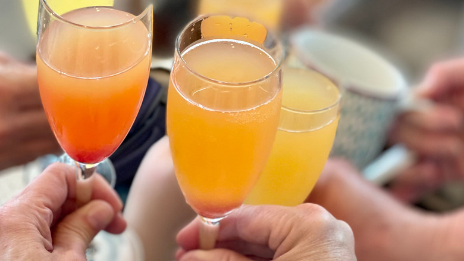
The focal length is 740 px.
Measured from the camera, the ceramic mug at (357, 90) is 19.7 in away.
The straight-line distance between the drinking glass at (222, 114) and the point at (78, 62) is 3.1 in.
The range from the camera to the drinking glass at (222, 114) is 14.1 in.
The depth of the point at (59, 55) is 14.9 in.
